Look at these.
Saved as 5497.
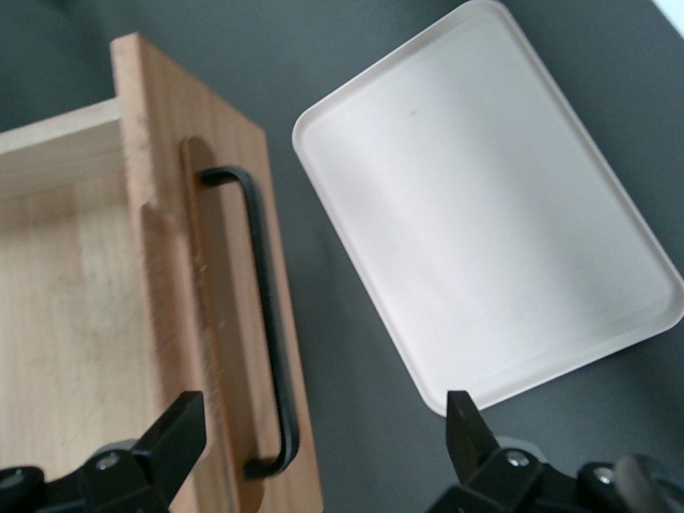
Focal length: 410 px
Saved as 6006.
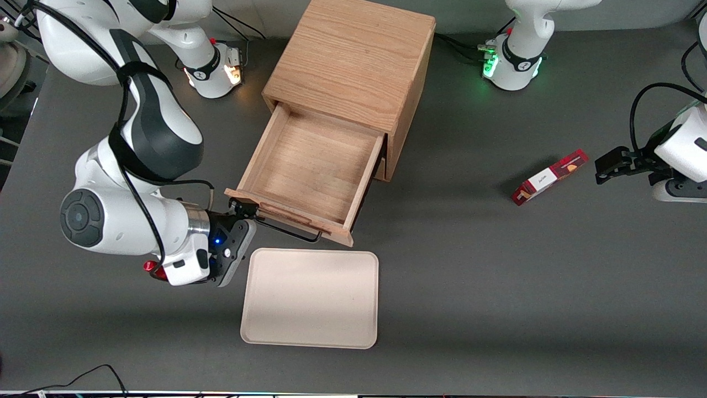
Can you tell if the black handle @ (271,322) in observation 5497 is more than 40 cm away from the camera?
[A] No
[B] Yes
A

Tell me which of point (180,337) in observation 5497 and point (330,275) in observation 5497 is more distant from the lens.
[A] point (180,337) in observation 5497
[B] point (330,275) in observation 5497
B

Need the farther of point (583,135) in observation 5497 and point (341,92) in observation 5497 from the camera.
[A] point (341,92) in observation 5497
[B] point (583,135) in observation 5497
A

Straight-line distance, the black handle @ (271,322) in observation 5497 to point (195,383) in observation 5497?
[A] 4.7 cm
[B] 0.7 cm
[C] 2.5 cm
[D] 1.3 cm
A

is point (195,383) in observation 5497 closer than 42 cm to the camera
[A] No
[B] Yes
B

